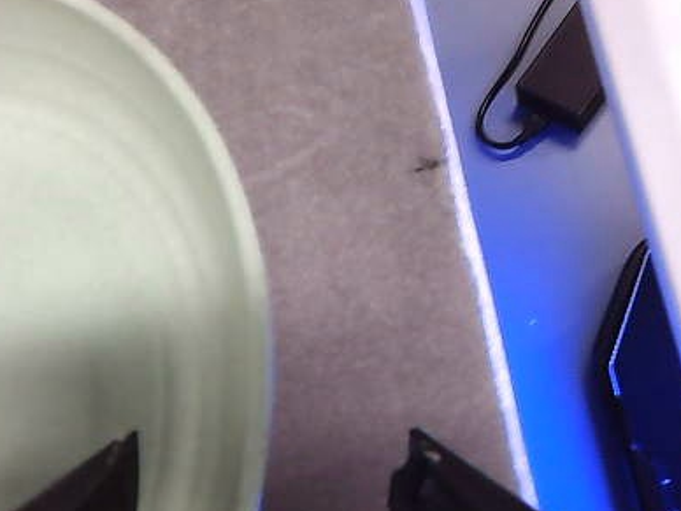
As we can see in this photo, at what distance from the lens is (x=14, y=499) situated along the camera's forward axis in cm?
17.5

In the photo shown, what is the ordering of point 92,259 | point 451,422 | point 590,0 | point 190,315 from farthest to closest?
1. point 590,0
2. point 451,422
3. point 92,259
4. point 190,315

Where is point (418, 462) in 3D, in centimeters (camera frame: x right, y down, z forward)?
(1.2, 3.1, 12.1)

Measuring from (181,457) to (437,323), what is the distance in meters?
0.12

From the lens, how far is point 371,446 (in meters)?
0.26

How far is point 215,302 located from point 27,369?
0.06m

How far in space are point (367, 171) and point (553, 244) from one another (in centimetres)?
72.9

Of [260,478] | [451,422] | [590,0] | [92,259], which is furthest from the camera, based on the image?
[590,0]

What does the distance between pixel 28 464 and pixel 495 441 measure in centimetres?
13.8

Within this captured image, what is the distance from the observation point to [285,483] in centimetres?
26.0

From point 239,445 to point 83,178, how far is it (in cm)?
8.1

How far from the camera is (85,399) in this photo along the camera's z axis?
0.579 feet

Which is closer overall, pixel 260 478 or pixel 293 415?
pixel 260 478

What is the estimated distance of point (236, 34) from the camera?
1.015ft

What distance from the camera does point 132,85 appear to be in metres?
0.16

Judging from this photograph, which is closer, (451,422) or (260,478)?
(260,478)

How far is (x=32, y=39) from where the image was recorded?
17.5 centimetres

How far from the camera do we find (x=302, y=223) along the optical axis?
0.923 ft

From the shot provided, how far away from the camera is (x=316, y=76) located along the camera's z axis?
295mm

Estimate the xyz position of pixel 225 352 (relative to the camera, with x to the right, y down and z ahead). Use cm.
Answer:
(-2.1, 1.8, 14.7)

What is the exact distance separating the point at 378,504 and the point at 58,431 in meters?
0.11

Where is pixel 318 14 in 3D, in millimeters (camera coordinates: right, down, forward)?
(-8, -89, 301)
